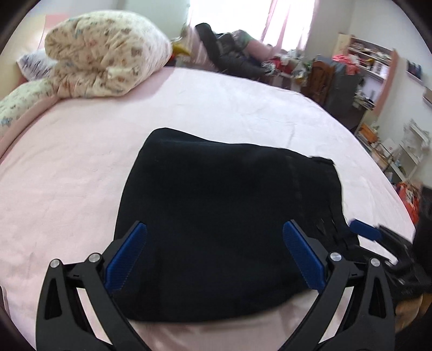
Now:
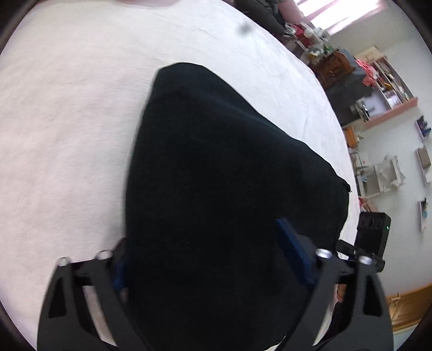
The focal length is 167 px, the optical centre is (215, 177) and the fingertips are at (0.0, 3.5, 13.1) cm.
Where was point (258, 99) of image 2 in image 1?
[230, 136]
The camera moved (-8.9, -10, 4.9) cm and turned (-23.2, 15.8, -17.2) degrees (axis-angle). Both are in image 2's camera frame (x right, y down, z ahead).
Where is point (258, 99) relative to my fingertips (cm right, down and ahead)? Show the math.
In image 1: (230, 136)
Lens distortion: too large to triangulate
Estimated depth ≈ 27.1 cm
Right of the camera ≈ 7.8 cm
Down from the camera ≈ -14.0 cm
Offset = (right, down, depth) − fingertips = (7.8, -14.0, 27.1) − (0.0, 3.5, 13.1) = (7.8, -17.5, 14.0) cm
If I closed now, would that point be between the fingertips? no
